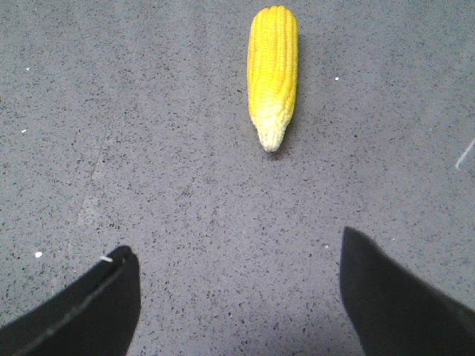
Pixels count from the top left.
- the corn near [274, 29] distance (gripper tips) (centimetres): 30.8
